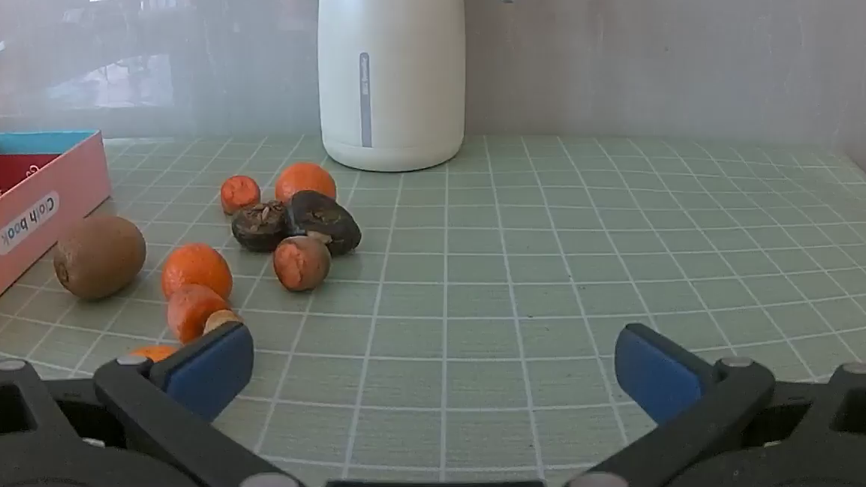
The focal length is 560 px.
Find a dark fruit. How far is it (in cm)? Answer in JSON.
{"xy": [317, 216], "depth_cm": 33.6}
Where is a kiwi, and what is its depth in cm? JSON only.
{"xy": [100, 257], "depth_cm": 27.3}
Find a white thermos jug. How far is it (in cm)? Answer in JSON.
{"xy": [392, 6], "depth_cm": 41.8}
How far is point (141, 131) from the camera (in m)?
0.60
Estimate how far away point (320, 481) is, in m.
0.19
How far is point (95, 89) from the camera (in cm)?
58.7
